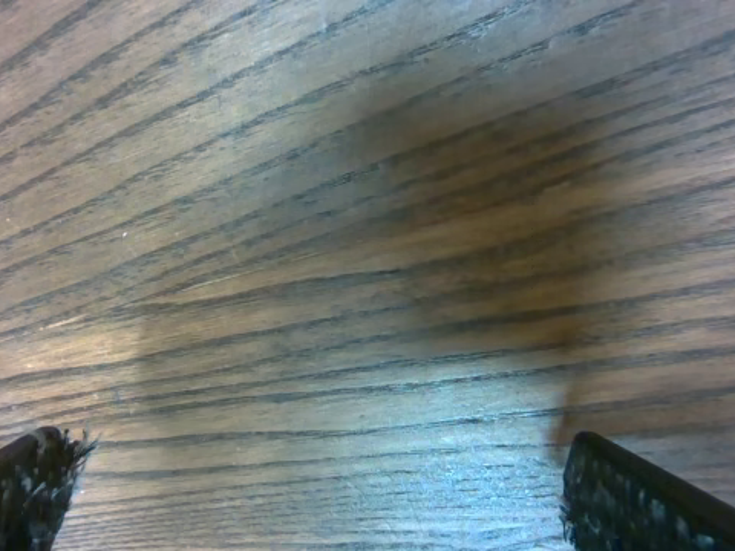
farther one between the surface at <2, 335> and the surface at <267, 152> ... The surface at <2, 335>.
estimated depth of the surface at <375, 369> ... 10.8 cm.
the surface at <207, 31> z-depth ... 9.2 cm.
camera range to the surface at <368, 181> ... 9.6 cm.
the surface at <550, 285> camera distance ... 9.8 cm.
